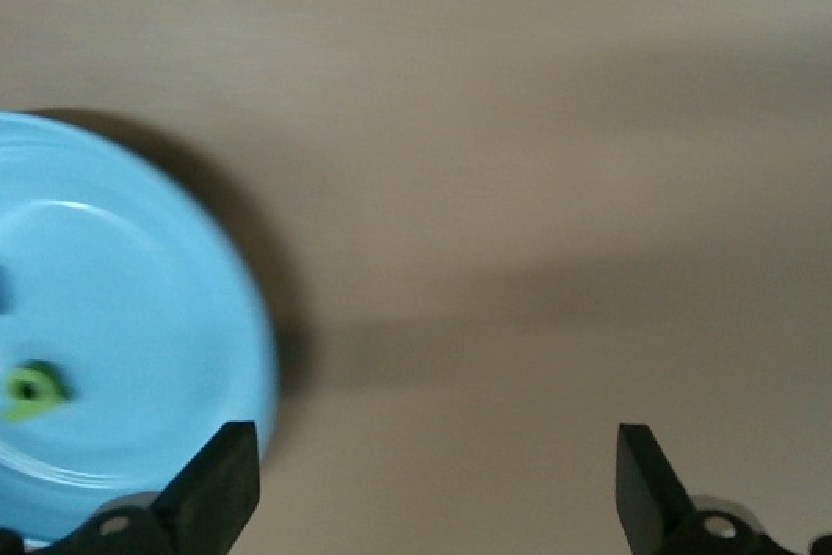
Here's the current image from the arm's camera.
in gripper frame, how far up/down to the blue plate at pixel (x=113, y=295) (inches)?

up: 0.9 inches

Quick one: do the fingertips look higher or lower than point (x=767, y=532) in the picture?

higher

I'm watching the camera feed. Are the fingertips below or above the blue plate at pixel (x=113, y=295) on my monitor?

below

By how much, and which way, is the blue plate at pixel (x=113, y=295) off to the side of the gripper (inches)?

left: 5.8 inches

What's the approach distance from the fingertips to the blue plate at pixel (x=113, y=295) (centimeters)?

10.2 centimeters

